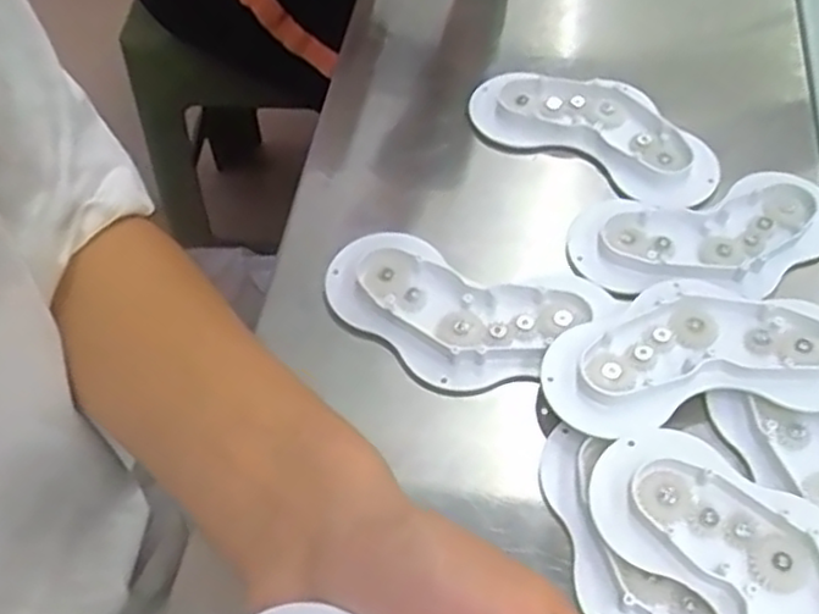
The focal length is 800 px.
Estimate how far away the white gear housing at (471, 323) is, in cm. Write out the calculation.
Endpoints: (335, 255), (592, 320)
Real size: about 13.3 cm
Size in pixels = sqrt((592 - 335)^2 + (320 - 255)^2) = 265 px
Distance from the camera = focal length * real size / size in pixels = 800 * 13.3 / 265 = 40.2 cm
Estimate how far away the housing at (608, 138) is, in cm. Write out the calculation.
Endpoints: (477, 87), (718, 182)
Real size: about 15.3 cm
Size in pixels = sqrt((718 - 477)^2 + (182 - 87)^2) = 259 px
Distance from the camera = focal length * real size / size in pixels = 800 * 15.3 / 259 = 47.3 cm
